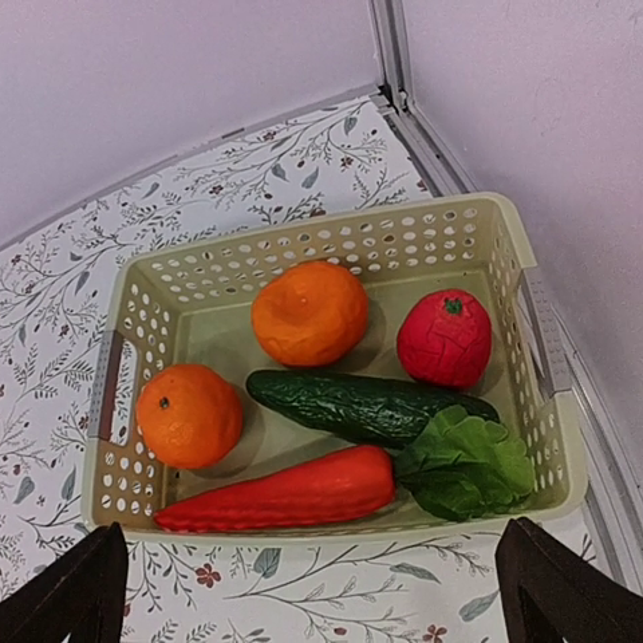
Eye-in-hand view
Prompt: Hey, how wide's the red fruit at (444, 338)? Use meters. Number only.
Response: 0.058

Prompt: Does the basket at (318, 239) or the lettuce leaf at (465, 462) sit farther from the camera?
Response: basket

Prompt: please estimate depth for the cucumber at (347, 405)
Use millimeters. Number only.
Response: 287

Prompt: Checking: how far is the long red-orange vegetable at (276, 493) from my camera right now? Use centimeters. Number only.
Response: 27.3

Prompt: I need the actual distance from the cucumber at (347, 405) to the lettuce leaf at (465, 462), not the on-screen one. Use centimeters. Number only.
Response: 8.3

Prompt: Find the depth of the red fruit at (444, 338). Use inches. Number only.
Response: 10.4

